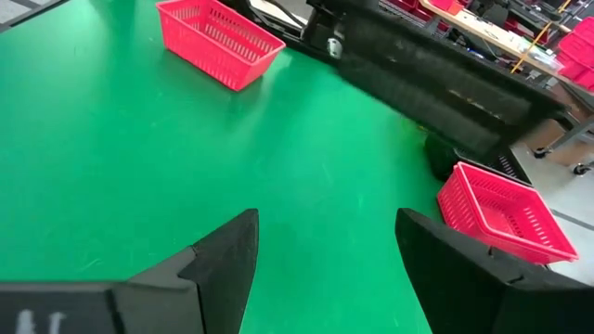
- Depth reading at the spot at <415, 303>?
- Maybe 30.4 centimetres.
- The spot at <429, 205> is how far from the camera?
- The depth is 42.1 centimetres.
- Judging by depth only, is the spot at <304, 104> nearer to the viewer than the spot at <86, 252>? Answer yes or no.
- No
